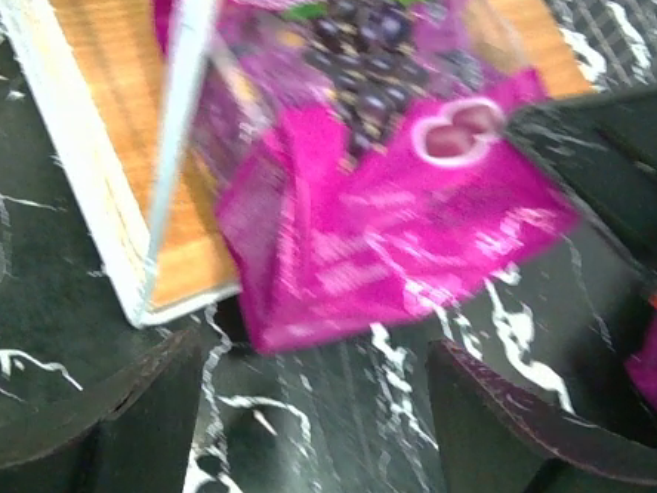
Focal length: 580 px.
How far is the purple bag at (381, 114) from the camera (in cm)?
22.4
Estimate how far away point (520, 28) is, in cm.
33.9
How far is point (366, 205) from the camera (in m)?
0.200
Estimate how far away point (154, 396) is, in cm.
10.3
